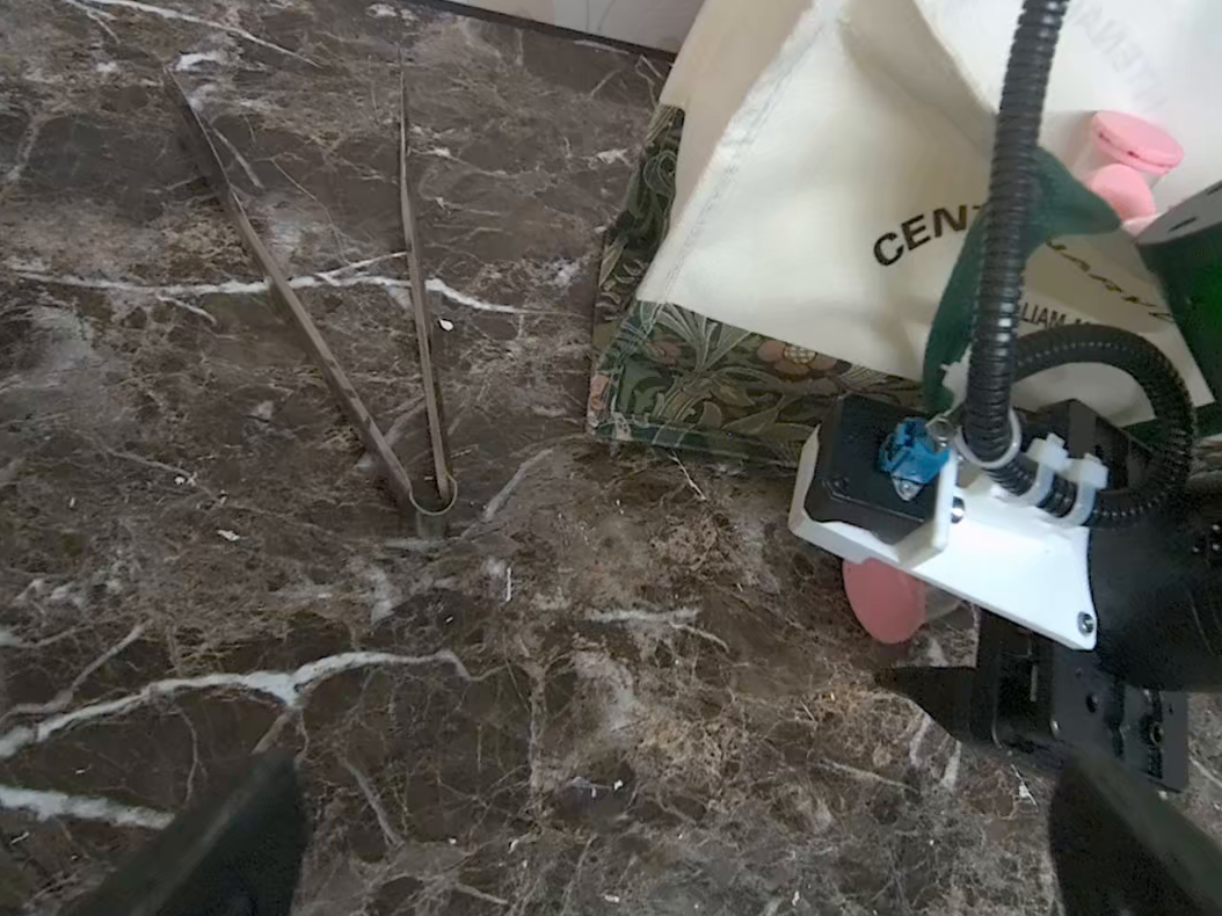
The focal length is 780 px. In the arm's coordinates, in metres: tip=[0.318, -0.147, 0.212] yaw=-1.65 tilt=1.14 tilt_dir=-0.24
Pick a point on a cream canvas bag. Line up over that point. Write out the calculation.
Cream canvas bag: pixel (837, 145)
Spot straight below the gripper: (476, 913)
Gap right in the picture ≈ 0.063 m
Gap up in the picture ≈ 0.175 m
Picture right, in the arm's axes = (cos(yaw), sin(yaw)) = (cos(-1.65), sin(-1.65)) = (-0.079, -0.997)
Picture up, in the arm's axes = (-sin(yaw), cos(yaw)) = (0.997, -0.079)
Move = gap right × picture right + gap up × picture up = 0.063 × (-0.079, -0.997) + 0.175 × (0.997, -0.079) = (0.169, -0.077) m
Target = tip + move = (0.318, -0.147) + (0.169, -0.077) = (0.487, -0.224) m
Length of the move = √(0.169² + (-0.077)²) = 0.186 m
Already lined up (within 0.02 m)? 0.186 ≥ 0.02, so no
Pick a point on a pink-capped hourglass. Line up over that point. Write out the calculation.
Pink-capped hourglass: pixel (893, 601)
Spot straight below the gripper: (476, 913)
Gap right in the picture ≈ 0.151 m
Gap up in the picture ≈ 0.101 m
Picture right, in the arm's axes = (cos(yaw), sin(yaw)) = (cos(-1.65), sin(-1.65)) = (-0.079, -0.997)
Picture up, in the arm's axes = (-sin(yaw), cos(yaw)) = (0.997, -0.079)
Move = gap right × picture right + gap up × picture up = 0.151 × (-0.079, -0.997) + 0.101 × (0.997, -0.079) = (0.089, -0.159) m
Target = tip + move = (0.318, -0.147) + (0.089, -0.159) = (0.407, -0.306) m
Length of the move = √(0.089² + (-0.159)²) = 0.182 m
Already lined up (within 0.02 m)? 0.182 ≥ 0.02, so no
